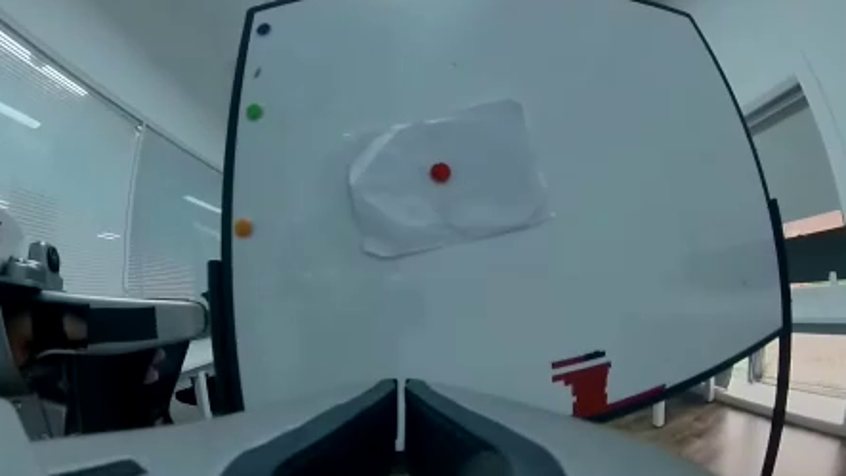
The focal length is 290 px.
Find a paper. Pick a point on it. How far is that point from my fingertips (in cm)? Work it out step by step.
Where the fingertips would meet: at (383, 375), depth ≈ 10.7 cm
Paper: at (486, 192), depth ≈ 42.3 cm
Ahead = object depth - fingertip depth = 42.3 - 10.7 = 31.6 cm
Right of the fingertips ≈ 13.6 cm
Down from the fingertips ≈ -12.6 cm
Total distance = sqrt(ahead^2 + right^2 + down^2) = sqrt(31.6^2 + 13.6^2 + (-12.6)^2) = 36.6 cm
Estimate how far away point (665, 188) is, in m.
0.413
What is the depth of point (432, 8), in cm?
48.9
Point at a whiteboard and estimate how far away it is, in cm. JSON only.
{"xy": [648, 283], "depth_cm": 39.0}
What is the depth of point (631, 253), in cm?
39.9
